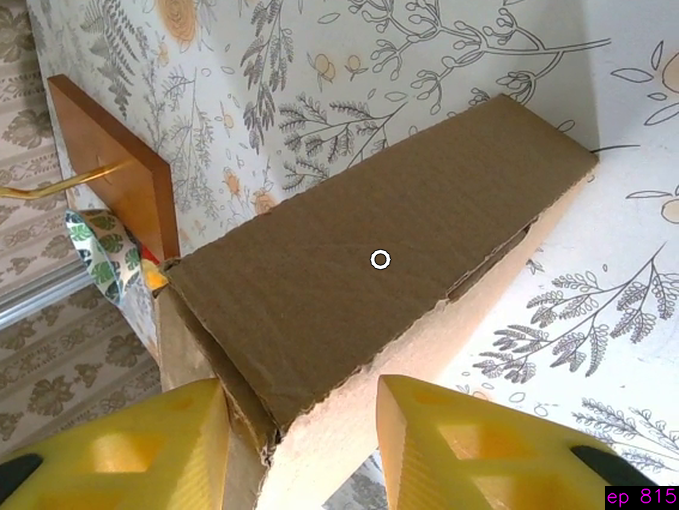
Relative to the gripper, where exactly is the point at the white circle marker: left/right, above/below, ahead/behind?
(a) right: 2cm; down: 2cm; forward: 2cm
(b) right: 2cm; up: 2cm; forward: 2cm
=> b
